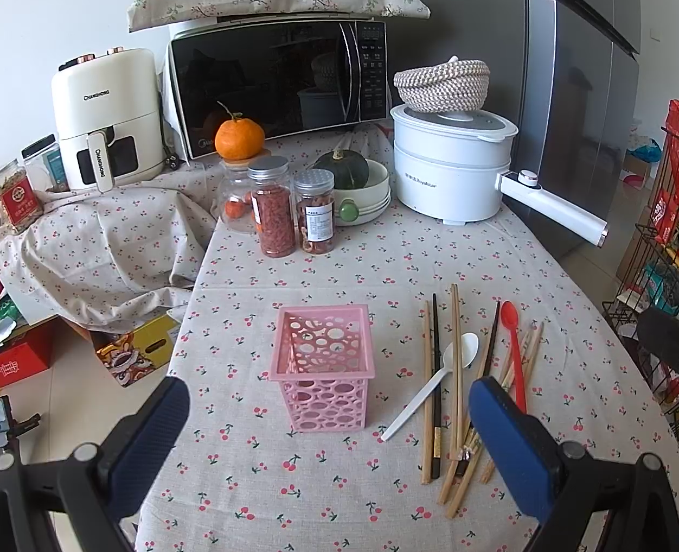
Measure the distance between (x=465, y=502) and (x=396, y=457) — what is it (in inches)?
3.11

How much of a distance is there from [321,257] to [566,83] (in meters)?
0.64

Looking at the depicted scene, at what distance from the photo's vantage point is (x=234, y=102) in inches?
21.43

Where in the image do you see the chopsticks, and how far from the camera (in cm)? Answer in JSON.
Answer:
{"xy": [456, 368], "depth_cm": 33.3}

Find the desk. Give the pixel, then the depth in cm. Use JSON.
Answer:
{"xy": [321, 542], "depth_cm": 20.8}

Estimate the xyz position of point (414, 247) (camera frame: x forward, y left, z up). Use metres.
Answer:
(0.525, -0.120, 0.045)

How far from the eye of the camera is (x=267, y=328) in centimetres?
40.2

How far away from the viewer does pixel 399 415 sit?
0.30 meters

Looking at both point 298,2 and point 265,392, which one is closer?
point 265,392

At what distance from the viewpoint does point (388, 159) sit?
2.672ft

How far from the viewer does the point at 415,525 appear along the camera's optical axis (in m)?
0.22

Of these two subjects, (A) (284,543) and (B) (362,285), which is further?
(B) (362,285)

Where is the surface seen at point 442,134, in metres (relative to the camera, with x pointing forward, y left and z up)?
(0.466, -0.159, 0.219)

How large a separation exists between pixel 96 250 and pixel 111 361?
10.07 inches

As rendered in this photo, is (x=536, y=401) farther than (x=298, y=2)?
No

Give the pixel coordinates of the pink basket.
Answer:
(324, 368)

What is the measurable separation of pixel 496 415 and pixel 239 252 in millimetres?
494

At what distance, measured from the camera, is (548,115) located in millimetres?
519

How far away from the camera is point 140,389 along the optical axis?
663mm

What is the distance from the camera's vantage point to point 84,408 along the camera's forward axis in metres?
0.60
